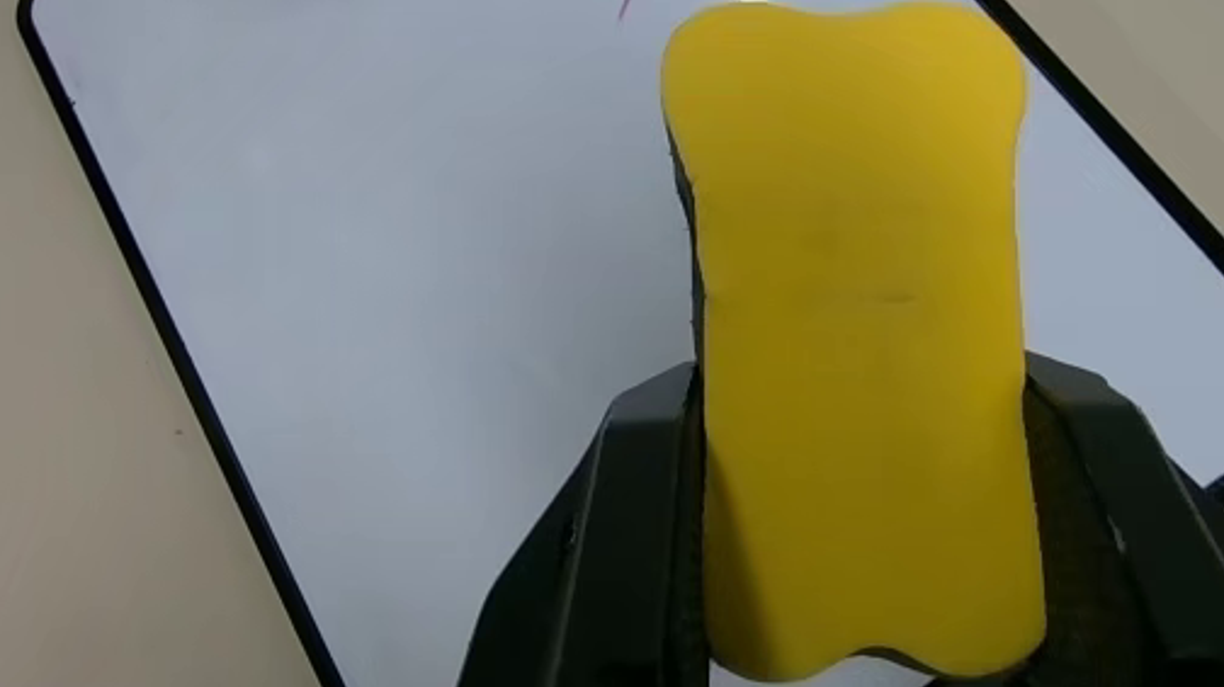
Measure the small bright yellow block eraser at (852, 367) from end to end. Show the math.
True span ≈ 6.1 cm
Opposite edges: (841, 15), (862, 650)
Span in pixels = √((862 − 841)² + (650 − 15)²) = 635 px
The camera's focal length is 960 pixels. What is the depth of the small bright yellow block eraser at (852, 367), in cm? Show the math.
Distance from the camera = focal length × true span / span in pixels = 960 × 6.1 / 635 = 9.2 cm
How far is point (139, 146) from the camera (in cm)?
23.4
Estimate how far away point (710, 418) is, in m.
0.086
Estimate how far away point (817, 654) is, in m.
0.080
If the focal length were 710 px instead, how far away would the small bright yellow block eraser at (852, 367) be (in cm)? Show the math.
Distance from the camera = focal length × true span / span in pixels = 710 × 6.1 / 635 = 6.8 cm
